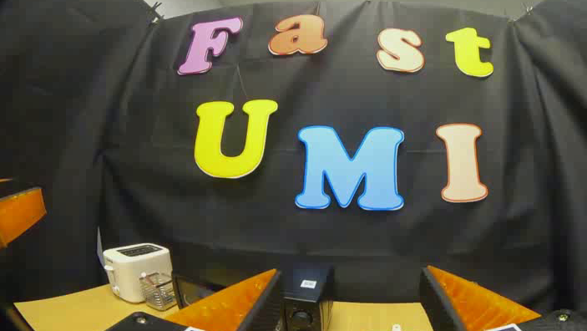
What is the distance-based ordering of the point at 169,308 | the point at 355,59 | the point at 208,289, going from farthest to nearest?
the point at 355,59, the point at 169,308, the point at 208,289

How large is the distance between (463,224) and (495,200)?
14.1 cm

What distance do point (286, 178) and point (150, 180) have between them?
567mm

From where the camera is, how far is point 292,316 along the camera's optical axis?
0.423 metres

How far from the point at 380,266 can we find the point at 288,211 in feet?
1.116

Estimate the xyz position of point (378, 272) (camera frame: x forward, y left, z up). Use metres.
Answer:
(0.720, -0.243, -0.369)

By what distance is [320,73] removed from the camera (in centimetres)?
86.2

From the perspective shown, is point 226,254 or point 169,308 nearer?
point 169,308

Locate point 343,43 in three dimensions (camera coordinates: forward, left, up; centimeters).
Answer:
(86.2, -16.2, 49.8)

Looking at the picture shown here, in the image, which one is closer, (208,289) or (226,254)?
(208,289)

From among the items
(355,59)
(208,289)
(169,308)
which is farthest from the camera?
(355,59)

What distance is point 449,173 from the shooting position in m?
0.709

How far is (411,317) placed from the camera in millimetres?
558

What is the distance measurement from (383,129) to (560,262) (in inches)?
31.70

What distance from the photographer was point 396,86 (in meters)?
0.796

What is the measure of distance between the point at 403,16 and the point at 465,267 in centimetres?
107.0

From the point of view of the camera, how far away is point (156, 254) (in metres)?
0.695

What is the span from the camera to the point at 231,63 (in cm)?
95.2

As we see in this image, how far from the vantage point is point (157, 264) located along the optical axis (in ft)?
2.234

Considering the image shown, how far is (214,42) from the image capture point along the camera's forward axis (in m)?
0.979

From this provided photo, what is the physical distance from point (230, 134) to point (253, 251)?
447 mm

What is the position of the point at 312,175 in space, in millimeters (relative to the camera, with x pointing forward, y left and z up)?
(815, -58, -36)
